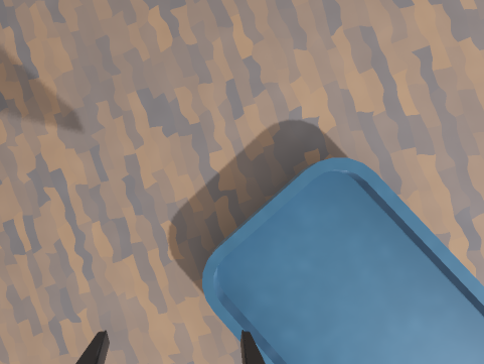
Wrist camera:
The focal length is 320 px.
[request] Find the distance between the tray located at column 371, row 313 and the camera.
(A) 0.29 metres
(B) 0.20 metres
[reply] B
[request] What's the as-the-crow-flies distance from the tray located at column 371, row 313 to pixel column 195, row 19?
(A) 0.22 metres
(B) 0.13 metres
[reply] A
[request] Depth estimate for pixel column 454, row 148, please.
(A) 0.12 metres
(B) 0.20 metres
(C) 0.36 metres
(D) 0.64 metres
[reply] B
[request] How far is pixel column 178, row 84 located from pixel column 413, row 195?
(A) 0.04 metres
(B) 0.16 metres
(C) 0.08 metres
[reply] B
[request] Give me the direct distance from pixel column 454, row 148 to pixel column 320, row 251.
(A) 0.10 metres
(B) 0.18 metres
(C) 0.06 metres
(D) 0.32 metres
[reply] A
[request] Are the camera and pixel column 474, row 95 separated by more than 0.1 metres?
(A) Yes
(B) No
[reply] A
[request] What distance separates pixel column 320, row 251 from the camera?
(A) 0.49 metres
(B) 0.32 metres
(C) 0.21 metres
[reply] C
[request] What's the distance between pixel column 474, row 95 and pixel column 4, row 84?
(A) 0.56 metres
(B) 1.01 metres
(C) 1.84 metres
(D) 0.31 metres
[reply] D
